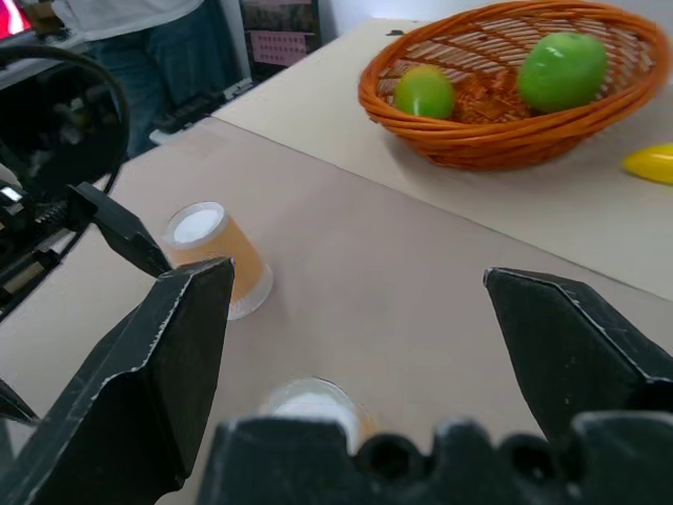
camera distance: pixel <446, 188> less than pixel <225, 275>? Write 1 for yes and 0 for no.
0
How much distance separates the camera from pixel <469, 87>? Use a full sentence.
Pixel <469, 87> appears at a camera distance of 50.0 cm.
Are the camera and pixel <337, 159> less than 20 cm apart? Write 1 for yes and 0 for no.
0
Looking at this photo, what's the depth of pixel <550, 301>? Use a full sentence.
The picture puts pixel <550, 301> at a depth of 7.6 cm.
Need depth of pixel <535, 378> from the camera. Use a full sentence.
The range from the camera to pixel <535, 378> is 8.2 cm.
So how far away from us is pixel <263, 207> in this picture? Use a full sentence.
The estimated depth of pixel <263, 207> from the camera is 46.6 cm.
